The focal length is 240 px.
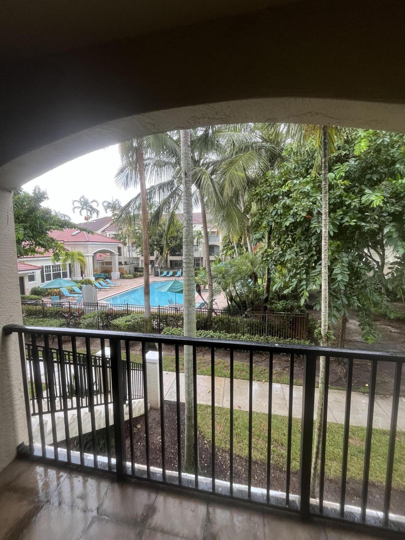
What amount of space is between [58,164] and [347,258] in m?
3.88

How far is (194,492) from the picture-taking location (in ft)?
4.19

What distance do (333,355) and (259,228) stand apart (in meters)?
4.38

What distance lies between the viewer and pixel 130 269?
17656mm

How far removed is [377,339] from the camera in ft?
14.5

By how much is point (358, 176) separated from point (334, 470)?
4.12 m

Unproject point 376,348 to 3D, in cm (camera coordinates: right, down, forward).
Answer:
(417, 188, 573)

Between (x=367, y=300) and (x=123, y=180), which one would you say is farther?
(x=123, y=180)

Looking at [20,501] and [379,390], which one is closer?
[20,501]

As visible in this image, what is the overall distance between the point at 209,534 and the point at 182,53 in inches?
85.5

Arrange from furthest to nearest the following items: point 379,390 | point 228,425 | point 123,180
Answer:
point 123,180 → point 379,390 → point 228,425

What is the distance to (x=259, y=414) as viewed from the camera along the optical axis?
3.89m

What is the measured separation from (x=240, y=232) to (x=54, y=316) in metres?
6.44

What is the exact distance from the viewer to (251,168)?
6160 mm

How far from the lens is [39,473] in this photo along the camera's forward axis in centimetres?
141

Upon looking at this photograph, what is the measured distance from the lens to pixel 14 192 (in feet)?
17.0

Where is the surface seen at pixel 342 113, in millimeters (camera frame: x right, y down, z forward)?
(620, -694, 1061)

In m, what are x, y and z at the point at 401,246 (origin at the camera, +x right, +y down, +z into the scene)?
(2.79, -0.32, 3.35)

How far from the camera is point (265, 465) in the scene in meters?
3.09

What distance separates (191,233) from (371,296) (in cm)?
311

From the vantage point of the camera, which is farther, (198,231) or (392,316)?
(198,231)

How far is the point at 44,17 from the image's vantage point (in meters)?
0.99

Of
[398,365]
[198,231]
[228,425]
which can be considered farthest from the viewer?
[198,231]
